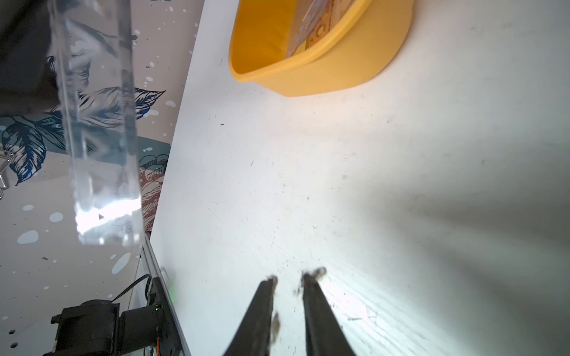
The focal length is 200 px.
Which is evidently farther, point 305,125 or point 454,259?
point 305,125

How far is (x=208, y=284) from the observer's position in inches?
11.09

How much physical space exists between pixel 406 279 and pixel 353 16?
14.2 cm

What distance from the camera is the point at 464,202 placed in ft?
0.352

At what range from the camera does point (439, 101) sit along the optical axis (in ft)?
0.400

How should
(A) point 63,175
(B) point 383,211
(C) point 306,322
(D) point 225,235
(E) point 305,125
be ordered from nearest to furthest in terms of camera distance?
(C) point 306,322, (B) point 383,211, (E) point 305,125, (D) point 225,235, (A) point 63,175

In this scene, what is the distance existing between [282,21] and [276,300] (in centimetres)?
27.4

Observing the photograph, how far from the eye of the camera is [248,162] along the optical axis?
260 mm

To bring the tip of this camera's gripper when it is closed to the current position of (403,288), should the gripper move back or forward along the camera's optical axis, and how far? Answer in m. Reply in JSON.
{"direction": "forward", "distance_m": 0.026}

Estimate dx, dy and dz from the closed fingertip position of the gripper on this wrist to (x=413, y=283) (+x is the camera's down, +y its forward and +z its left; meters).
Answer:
(0.008, 0.022, -0.075)

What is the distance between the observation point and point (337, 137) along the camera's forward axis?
0.558 feet

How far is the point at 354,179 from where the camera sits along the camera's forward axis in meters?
0.153

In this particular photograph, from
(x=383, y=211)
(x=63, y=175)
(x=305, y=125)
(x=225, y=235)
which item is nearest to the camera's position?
(x=383, y=211)

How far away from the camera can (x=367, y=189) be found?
0.145m

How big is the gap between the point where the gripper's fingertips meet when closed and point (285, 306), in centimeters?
10.4

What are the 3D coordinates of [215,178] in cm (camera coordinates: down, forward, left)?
(0.3, 31.8, 11.0)

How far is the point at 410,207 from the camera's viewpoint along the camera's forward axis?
0.409 feet

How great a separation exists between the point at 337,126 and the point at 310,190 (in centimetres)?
5.8

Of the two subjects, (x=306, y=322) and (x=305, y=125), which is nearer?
(x=306, y=322)

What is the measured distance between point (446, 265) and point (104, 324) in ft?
1.528

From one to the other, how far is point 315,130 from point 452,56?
0.103 meters

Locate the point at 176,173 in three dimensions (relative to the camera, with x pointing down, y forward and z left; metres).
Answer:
(-0.007, 0.475, 0.257)

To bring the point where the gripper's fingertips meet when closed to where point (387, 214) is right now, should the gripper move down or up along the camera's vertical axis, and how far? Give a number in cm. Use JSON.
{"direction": "up", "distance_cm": 2.7}

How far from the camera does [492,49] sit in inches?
4.28

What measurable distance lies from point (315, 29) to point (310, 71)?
9.7cm

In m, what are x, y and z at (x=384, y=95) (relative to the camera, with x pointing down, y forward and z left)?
(-0.055, 0.146, -0.073)

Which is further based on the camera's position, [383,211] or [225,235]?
[225,235]
